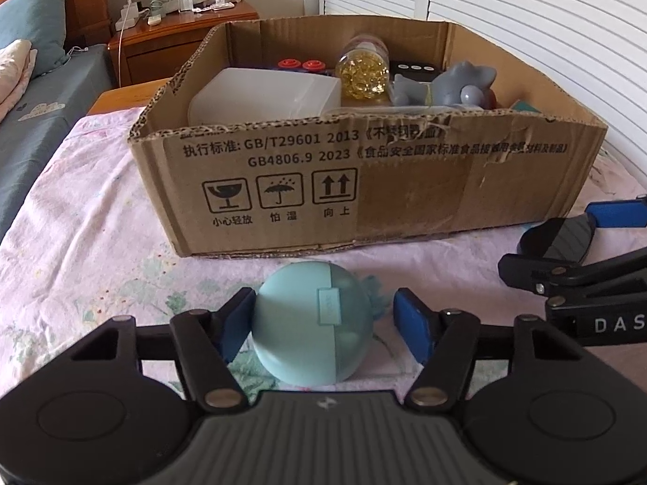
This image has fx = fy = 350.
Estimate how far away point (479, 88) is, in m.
0.197
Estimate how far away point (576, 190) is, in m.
0.176
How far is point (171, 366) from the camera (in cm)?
13.3
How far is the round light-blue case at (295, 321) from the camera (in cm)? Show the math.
Real size ≈ 4.9 cm
Edges: (253, 313), (373, 336)
Size in the image = sqrt((373 - 253)^2 + (336 - 313)^2) = 122 px
Depth = focal length * real size / size in the image = 350 * 4.9 / 122 = 14.1 cm
